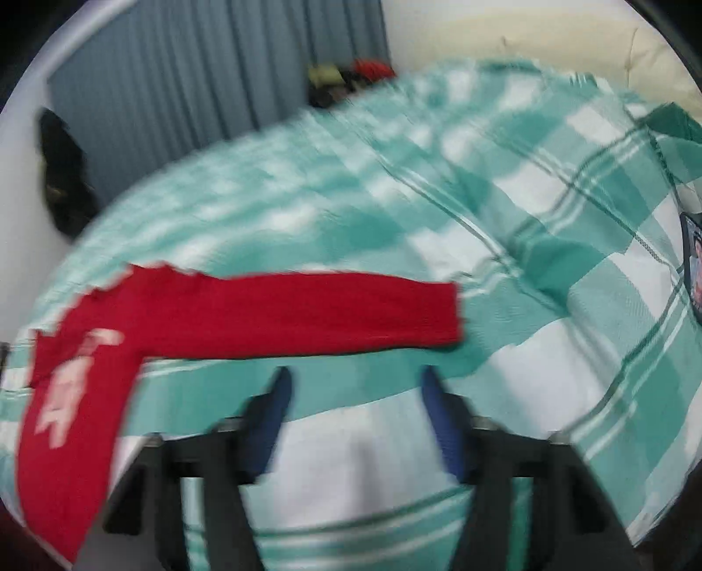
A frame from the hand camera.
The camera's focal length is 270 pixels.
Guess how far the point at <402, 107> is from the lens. About 62.3cm.
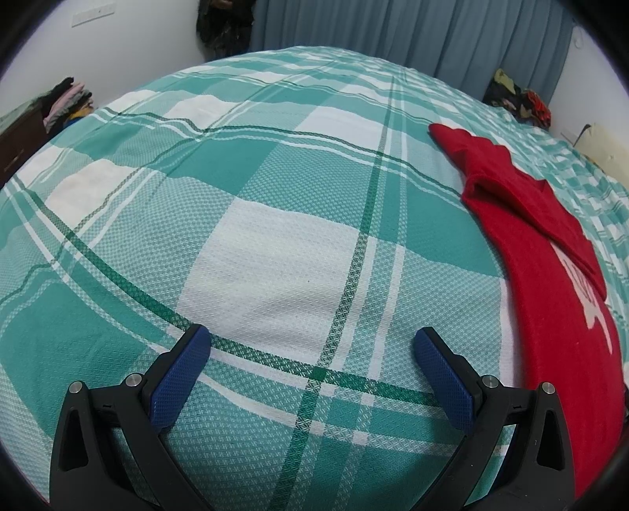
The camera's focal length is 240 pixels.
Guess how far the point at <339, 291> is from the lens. About 9.4cm.
